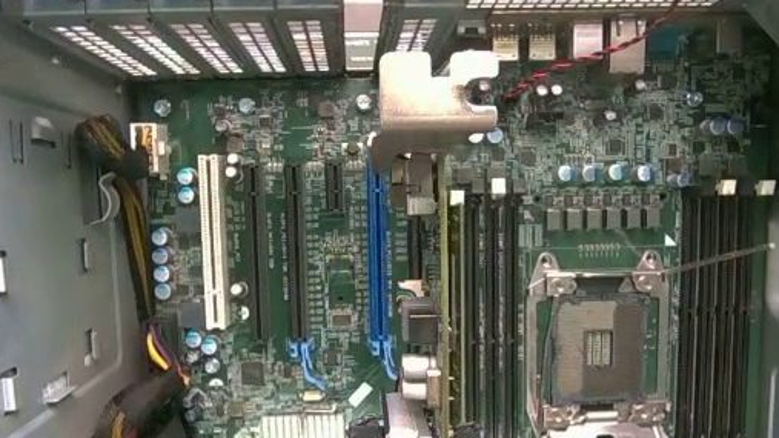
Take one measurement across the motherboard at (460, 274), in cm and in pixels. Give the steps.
Physical size ~ 31.7 cm
Endpoints: (154, 261), (761, 287)
Size in pixels = sqrt((761 - 154)**2 + (287 - 261)**2) = 608 px
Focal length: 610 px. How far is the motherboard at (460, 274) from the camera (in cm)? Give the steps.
Distance = focal length * physical size / size in pixels = 610 * 31.7 / 608 = 31.8 cm
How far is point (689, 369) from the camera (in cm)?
32.1
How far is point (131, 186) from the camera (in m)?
0.279
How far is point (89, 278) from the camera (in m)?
0.255
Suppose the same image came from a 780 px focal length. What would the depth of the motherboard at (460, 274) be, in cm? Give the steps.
Distance = focal length * physical size / size in pixels = 780 * 31.7 / 608 = 40.7 cm
